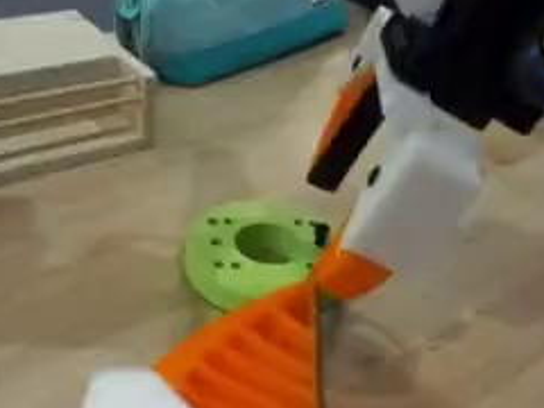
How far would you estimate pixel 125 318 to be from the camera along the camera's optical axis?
0.415 m

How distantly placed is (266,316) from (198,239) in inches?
10.53

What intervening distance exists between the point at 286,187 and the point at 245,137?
0.066m

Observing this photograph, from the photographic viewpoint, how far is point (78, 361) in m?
0.385

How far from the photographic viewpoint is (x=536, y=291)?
474 mm

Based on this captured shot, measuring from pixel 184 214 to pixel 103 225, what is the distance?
0.162 ft

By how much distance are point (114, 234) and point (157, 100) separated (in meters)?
0.169

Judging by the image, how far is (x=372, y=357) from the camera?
412mm

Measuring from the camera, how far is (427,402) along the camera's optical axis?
1.278ft

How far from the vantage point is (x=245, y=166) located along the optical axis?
1.814 ft

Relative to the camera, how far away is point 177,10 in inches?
24.30

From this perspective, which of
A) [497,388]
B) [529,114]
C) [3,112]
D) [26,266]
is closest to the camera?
[529,114]

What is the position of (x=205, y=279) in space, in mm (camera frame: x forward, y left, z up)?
(421, 34, -39)

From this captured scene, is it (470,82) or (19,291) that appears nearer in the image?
(470,82)

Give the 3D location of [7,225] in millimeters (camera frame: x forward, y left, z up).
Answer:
(467, 147, -13)

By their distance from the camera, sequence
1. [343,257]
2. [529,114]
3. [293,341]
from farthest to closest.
1. [343,257]
2. [529,114]
3. [293,341]

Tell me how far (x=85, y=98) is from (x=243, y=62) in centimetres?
17.0

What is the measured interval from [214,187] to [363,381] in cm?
18.2

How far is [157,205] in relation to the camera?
0.502 metres

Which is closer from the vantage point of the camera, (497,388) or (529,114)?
(529,114)

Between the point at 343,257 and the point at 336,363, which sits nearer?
the point at 343,257

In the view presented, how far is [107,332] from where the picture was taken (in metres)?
0.405

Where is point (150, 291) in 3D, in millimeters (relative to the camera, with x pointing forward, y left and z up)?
(434, 63, -46)
